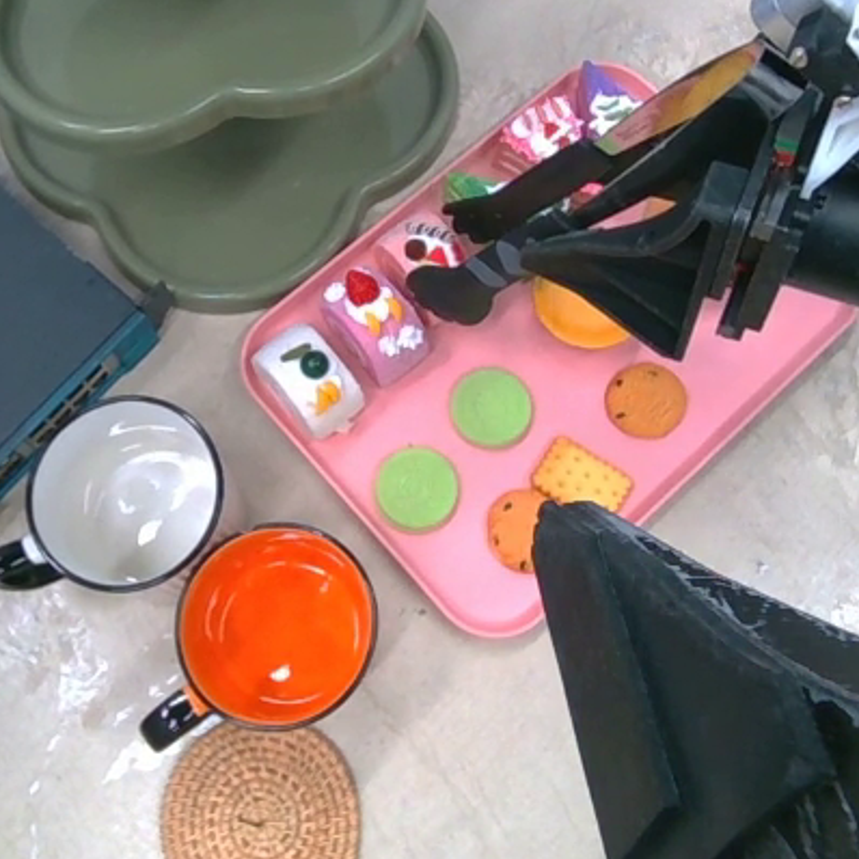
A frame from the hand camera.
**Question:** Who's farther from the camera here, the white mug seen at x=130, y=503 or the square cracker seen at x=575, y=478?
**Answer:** square cracker

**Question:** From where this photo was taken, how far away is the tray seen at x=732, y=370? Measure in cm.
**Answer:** 51.3

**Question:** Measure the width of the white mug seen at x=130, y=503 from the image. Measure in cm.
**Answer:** 9.1

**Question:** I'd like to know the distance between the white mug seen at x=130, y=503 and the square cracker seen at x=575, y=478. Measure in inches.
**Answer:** 9.1

